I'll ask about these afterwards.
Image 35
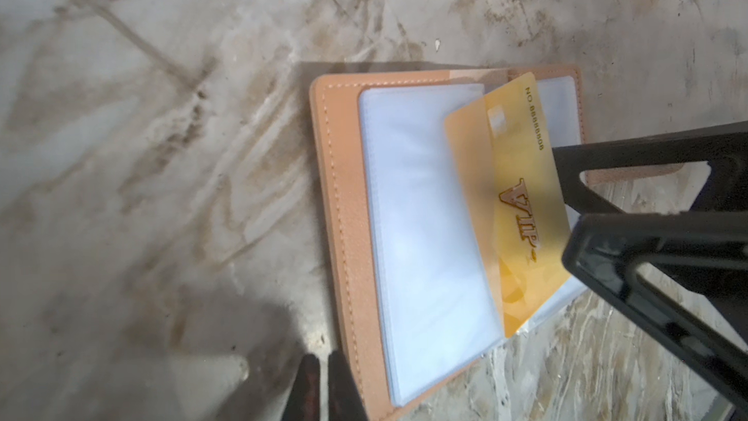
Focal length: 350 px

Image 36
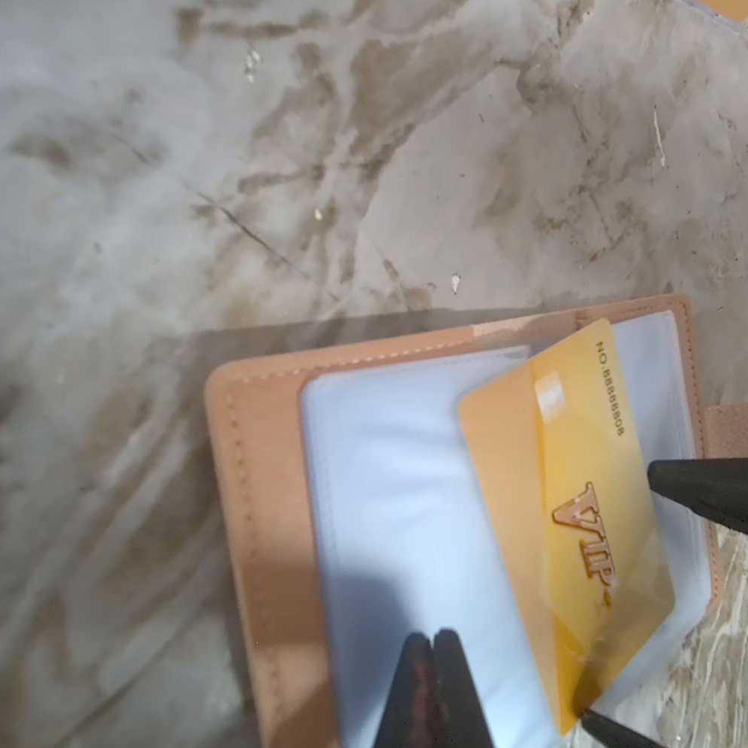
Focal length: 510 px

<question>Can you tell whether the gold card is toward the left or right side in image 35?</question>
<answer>Right.</answer>
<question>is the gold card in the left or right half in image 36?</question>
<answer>Right.</answer>
